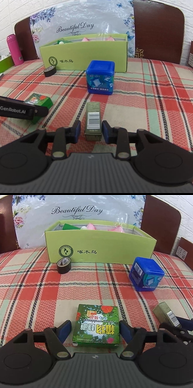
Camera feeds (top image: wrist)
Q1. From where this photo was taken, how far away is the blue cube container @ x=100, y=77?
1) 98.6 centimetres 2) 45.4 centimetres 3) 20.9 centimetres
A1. 3) 20.9 centimetres

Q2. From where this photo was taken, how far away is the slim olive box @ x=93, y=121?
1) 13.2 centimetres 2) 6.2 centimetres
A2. 1) 13.2 centimetres

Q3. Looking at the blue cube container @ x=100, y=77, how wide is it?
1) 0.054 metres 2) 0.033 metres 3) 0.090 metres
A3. 1) 0.054 metres

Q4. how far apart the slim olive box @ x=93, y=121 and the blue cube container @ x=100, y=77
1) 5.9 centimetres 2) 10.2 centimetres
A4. 2) 10.2 centimetres

